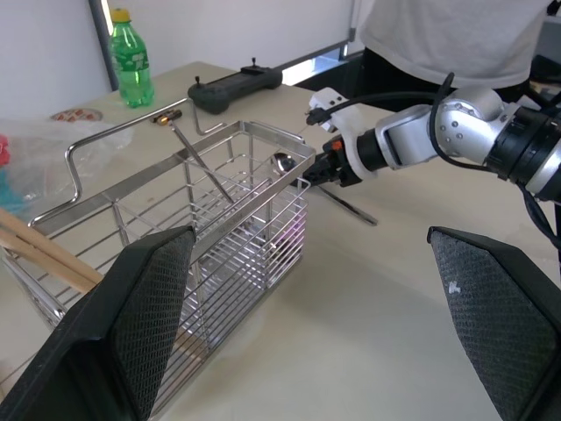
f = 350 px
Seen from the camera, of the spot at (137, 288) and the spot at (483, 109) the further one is the spot at (483, 109).
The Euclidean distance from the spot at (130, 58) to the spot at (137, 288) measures 64.2 cm.
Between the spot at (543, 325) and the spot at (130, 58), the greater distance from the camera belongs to the spot at (130, 58).
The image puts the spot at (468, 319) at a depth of 8.3 cm.
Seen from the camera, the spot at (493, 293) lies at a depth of 7.2 cm.
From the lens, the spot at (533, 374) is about 6.1 cm away.
